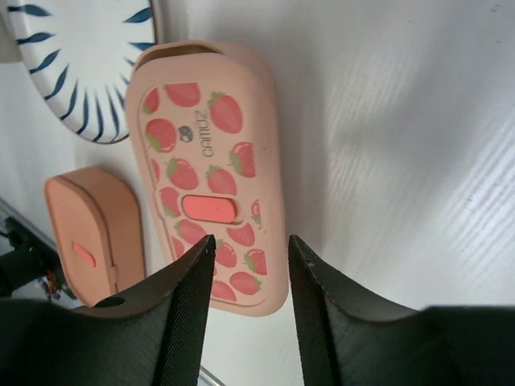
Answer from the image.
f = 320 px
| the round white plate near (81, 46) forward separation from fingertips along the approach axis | 210 millimeters |
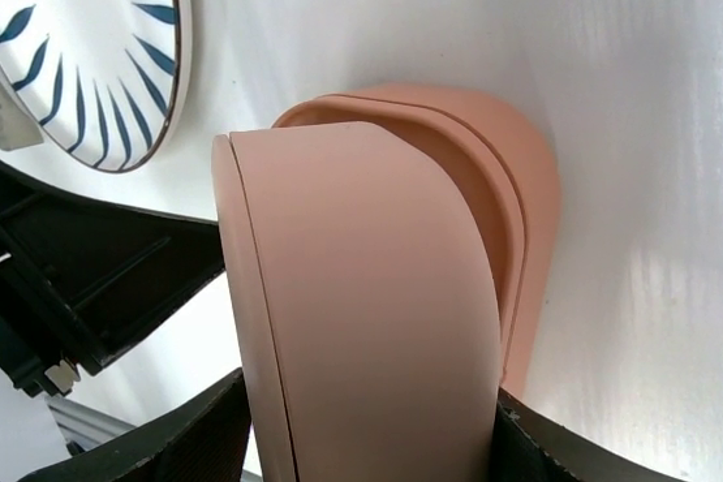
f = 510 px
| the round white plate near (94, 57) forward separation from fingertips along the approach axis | 209 millimeters |
